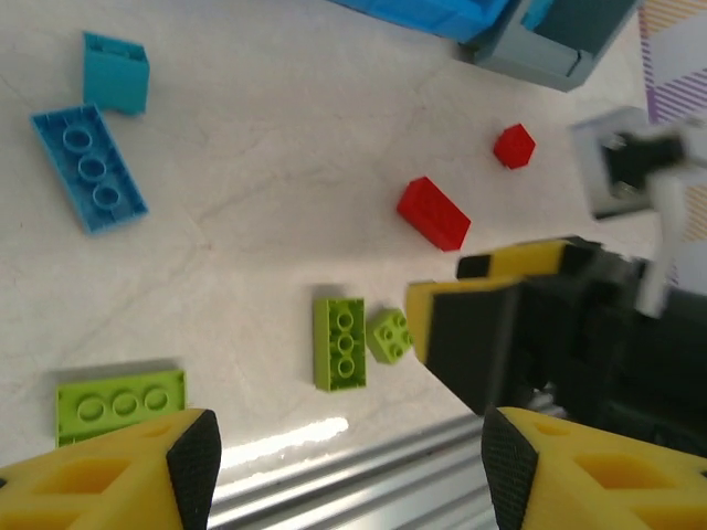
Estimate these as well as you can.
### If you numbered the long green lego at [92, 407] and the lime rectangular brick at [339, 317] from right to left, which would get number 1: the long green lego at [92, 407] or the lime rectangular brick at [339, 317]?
The lime rectangular brick

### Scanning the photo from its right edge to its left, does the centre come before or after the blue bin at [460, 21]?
After

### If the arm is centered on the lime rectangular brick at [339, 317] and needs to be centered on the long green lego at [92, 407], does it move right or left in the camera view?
Left

